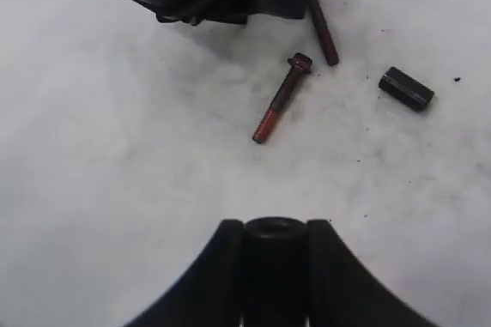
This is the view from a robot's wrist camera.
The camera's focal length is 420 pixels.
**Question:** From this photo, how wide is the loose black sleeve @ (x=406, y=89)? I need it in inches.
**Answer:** 0.7in

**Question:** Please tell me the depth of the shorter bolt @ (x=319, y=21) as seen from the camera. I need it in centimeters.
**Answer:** It's about 31.9cm away.

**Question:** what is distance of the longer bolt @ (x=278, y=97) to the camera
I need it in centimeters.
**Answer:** It's about 31.0cm away.

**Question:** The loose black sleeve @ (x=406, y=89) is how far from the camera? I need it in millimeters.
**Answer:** It's about 285mm away.

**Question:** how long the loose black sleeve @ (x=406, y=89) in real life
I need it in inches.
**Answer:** Best guess, 1.4in.

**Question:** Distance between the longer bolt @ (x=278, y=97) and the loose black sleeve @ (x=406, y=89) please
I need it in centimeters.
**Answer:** My estimate is 9.0cm.

